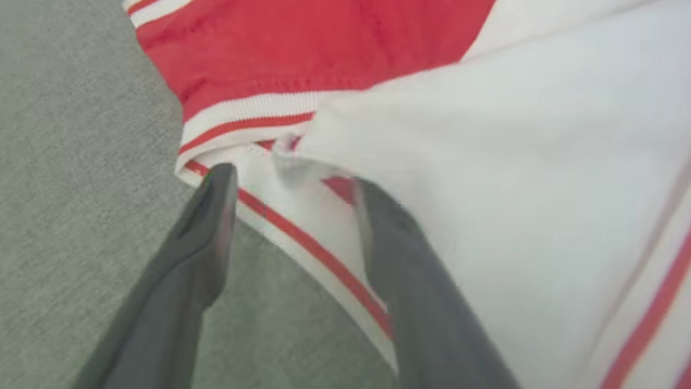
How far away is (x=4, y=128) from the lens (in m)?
0.182

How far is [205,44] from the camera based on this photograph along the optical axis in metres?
0.174

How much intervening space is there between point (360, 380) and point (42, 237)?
0.129 m

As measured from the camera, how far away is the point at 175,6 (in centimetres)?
18.0

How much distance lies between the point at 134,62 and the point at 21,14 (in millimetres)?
115

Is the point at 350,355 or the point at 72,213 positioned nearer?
the point at 350,355

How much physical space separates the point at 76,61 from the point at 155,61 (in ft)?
0.169

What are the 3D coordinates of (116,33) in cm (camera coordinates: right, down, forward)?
(-11.0, -7.7, 18.7)

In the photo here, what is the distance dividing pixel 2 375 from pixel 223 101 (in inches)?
4.80

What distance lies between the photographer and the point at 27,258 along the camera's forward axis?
153 millimetres

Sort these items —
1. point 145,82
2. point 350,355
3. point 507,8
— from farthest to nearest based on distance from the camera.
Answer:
point 145,82 > point 507,8 > point 350,355

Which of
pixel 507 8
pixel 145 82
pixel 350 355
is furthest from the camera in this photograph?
pixel 145 82

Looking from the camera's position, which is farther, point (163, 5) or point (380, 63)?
point (163, 5)

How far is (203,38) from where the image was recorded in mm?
175

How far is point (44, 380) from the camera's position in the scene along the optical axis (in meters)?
0.136

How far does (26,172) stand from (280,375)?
0.456 ft

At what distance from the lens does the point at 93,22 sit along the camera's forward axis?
0.644 ft

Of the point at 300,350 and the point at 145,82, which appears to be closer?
the point at 300,350

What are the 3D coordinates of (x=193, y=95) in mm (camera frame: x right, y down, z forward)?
(-61, -39, 161)

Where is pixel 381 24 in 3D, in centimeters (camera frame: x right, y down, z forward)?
(1.5, -6.8, 16.2)

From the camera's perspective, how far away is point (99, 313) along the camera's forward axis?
140mm

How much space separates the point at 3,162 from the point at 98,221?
0.069 m

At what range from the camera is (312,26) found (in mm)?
168
